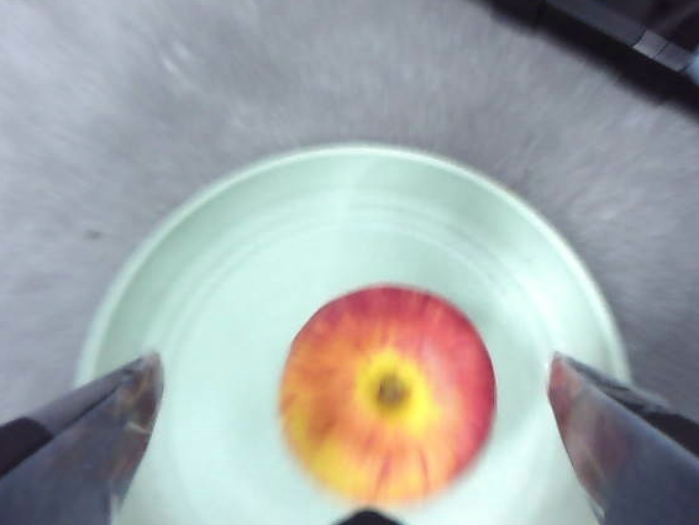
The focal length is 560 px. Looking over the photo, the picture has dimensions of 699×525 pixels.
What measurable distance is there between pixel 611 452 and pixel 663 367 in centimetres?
12.7

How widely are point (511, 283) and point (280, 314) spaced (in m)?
0.098

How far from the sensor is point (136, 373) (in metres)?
0.116

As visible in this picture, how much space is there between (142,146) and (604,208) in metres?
0.215

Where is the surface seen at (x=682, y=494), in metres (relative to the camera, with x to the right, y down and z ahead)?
(0.053, 0.037, 0.089)

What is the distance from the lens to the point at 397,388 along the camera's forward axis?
155 millimetres

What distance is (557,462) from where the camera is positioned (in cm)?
20.6

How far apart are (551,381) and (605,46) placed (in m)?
0.183

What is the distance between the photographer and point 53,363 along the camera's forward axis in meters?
0.244

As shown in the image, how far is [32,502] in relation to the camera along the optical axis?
0.282ft

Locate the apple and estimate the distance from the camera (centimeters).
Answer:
(387,392), 15.5 centimeters

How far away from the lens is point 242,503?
215 millimetres

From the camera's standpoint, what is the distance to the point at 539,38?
0.264m

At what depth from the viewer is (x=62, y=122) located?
283 millimetres

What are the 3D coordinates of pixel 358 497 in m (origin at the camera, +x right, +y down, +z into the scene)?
(0.003, 0.065, 0.154)

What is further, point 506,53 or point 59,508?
point 506,53

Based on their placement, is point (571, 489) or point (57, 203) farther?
point (57, 203)

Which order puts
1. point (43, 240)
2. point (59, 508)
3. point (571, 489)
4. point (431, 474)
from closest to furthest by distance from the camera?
point (59, 508) → point (431, 474) → point (571, 489) → point (43, 240)
